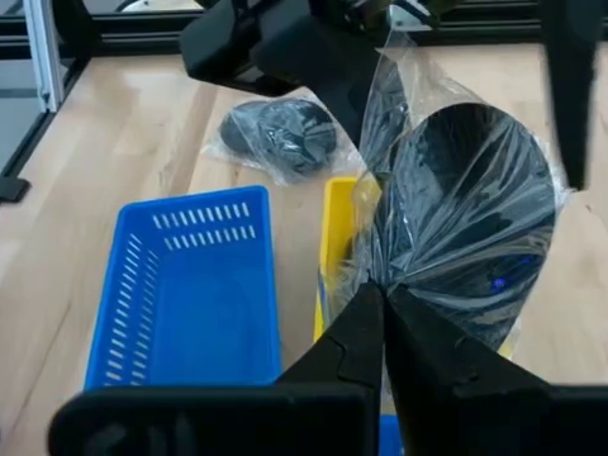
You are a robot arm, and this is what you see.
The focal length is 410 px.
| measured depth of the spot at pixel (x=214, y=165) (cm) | 42 |
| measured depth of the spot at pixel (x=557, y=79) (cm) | 10 |
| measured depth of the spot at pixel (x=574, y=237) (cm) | 33 |
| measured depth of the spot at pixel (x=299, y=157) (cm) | 39 |
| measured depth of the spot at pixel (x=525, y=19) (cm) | 49 |
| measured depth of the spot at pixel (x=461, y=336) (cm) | 7 |
